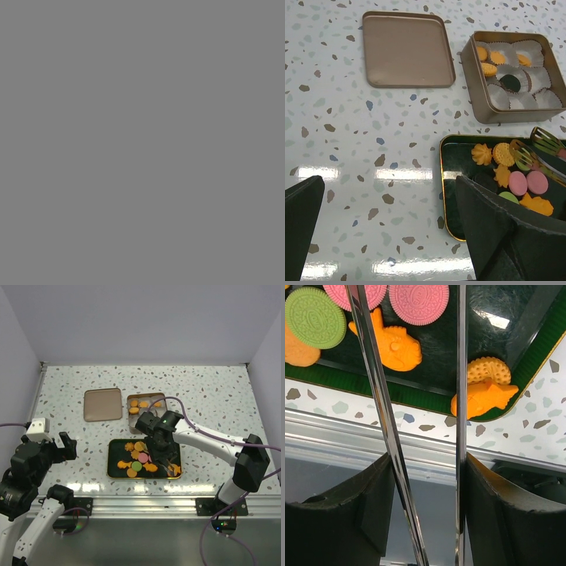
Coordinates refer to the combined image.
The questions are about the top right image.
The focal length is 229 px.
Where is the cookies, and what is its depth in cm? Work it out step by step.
Location: (518, 182)
Opposite edges: (518, 171), (518, 195)
Size in pixels = 195 - 171 = 24 px
Physical size: about 4.5 cm
Depth = focal length * physical size / size in pixels = 229 * 4.5 / 24 = 42.9 cm
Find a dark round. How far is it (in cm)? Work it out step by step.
Location: (511, 83)
Opposite edges: (503, 76), (519, 90)
Size in pixels = sqrt((519 - 503)^2 + (90 - 76)^2) = 21 px
Physical size: about 4.6 cm
Depth = focal length * physical size / size in pixels = 229 * 4.6 / 21 = 50.2 cm
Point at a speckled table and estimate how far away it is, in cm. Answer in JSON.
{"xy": [327, 117], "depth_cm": 40.7}
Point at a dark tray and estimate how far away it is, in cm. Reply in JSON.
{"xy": [456, 161], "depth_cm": 42.3}
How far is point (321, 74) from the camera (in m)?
0.432
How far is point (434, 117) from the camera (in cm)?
44.7
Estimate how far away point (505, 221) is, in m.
0.080
